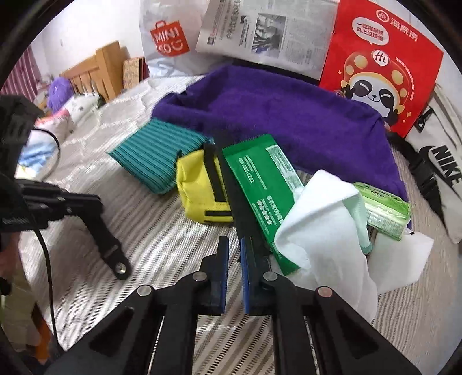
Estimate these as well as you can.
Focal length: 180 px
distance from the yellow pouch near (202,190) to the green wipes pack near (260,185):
0.051 meters
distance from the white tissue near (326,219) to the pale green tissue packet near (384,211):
0.071 meters
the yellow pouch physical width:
0.041 meters
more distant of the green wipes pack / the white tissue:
the green wipes pack
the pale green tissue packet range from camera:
0.108 meters
